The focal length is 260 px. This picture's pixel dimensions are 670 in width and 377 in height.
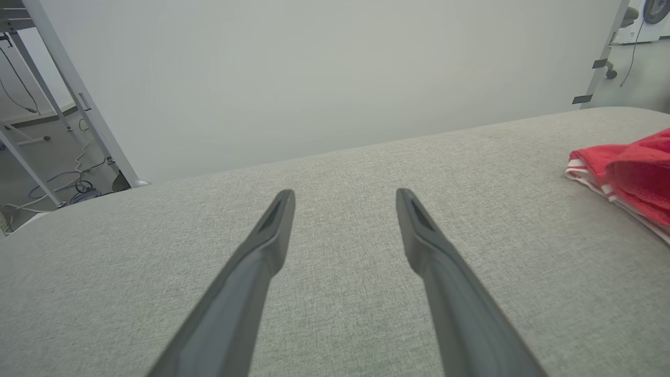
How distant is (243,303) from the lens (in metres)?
0.062

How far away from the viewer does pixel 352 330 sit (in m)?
0.156

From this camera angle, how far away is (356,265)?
19.5cm

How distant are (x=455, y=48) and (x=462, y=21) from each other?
0.052 m

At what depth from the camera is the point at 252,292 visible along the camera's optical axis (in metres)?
0.066

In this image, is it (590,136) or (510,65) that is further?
(510,65)

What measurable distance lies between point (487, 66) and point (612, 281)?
558 mm

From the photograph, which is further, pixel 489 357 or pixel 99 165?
pixel 99 165

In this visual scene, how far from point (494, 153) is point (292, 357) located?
31.2 cm

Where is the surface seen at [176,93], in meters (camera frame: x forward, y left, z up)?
(0.510, 0.323, 0.176)

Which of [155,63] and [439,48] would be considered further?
[439,48]

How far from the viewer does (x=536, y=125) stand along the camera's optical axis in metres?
0.391

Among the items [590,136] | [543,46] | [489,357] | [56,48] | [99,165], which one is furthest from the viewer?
[99,165]

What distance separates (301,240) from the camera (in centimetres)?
22.1

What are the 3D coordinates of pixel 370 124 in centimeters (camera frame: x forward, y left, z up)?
(61.4, -8.6, 13.4)

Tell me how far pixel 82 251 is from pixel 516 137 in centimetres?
53.7

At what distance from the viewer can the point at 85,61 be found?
1.487ft

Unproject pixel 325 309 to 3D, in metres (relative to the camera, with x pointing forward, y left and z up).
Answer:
(0.169, 0.006, -0.086)

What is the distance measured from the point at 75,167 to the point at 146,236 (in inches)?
64.22

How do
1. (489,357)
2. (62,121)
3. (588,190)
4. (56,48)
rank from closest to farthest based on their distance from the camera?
(489,357) < (588,190) < (56,48) < (62,121)

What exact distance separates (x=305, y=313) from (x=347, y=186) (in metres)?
0.146

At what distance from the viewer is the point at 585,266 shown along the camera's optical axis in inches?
6.80

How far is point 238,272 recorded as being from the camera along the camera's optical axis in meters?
0.067
